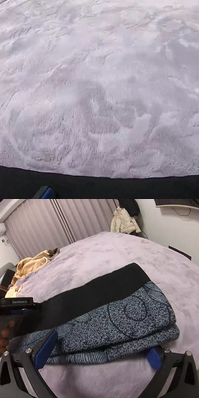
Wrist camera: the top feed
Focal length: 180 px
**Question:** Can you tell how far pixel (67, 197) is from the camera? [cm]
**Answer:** I'd say 10.5 centimeters.

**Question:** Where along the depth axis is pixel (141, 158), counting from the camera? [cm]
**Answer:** Close to 10.9 centimeters.

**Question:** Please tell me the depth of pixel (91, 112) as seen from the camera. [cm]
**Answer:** Maybe 14.0 centimeters.

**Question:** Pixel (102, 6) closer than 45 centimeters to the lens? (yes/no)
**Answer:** yes

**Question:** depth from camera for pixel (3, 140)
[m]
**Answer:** Around 0.142 meters.

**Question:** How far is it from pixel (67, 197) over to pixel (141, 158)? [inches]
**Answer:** The distance is about 2.3 inches.

